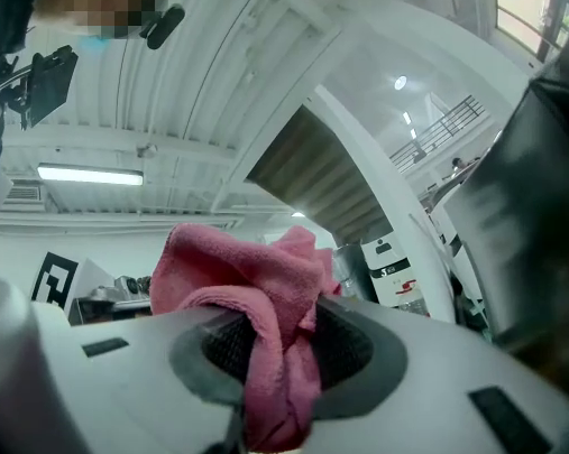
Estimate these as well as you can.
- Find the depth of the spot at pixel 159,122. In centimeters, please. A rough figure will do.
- The depth is 133 cm.
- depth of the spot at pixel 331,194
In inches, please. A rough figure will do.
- 99 in, roughly.
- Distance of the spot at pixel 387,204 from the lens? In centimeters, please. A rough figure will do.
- About 99 cm.
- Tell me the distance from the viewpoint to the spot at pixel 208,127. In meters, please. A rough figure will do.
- I'd say 1.62 m.
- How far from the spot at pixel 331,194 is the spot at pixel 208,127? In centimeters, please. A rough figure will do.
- Straight line: 192 cm.
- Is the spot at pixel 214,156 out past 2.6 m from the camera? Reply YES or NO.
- NO
